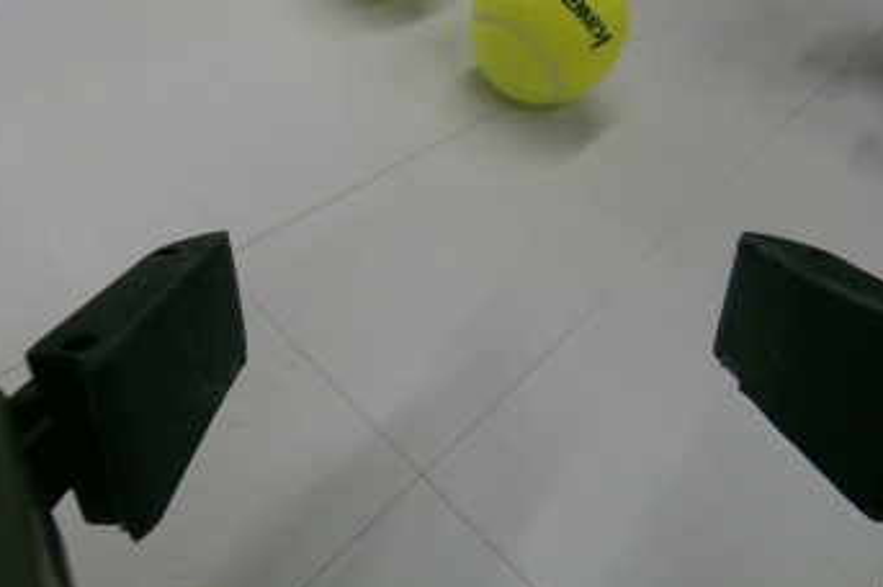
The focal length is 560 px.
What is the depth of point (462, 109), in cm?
24.3
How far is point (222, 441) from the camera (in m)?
0.139
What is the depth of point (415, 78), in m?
0.251
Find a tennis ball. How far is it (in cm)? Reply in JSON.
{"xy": [547, 42], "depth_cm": 21.3}
